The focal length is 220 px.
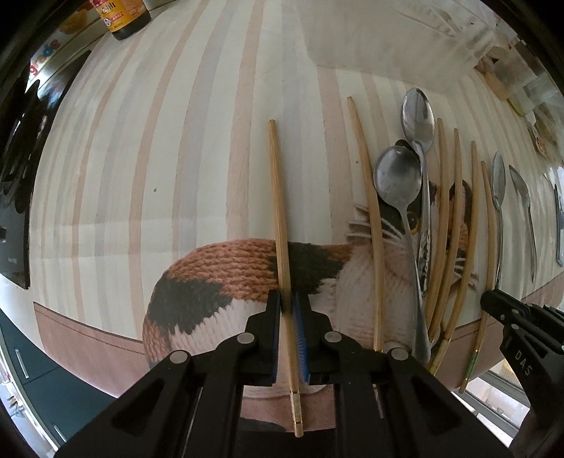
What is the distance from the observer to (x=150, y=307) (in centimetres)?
12.2

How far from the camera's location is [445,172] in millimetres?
129

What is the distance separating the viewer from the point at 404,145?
131 mm

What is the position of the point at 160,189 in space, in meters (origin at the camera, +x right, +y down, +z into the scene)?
(-0.083, -0.033, 0.126)

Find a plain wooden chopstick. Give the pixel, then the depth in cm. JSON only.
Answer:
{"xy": [280, 226], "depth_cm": 12.3}

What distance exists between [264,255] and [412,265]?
0.096 metres

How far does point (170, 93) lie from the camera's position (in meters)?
0.129

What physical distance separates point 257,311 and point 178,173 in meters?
0.102

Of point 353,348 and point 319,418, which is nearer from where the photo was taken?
point 353,348

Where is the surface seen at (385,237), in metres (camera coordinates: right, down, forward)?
(0.064, -0.001, 0.126)

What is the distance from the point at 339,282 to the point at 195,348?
102mm

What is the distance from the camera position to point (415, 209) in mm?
127

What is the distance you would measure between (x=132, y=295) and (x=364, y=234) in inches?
6.39

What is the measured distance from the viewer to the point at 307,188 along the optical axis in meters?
0.128

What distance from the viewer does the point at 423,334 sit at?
0.389 feet

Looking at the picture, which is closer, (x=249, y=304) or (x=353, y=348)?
(x=353, y=348)

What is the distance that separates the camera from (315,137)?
0.425 ft
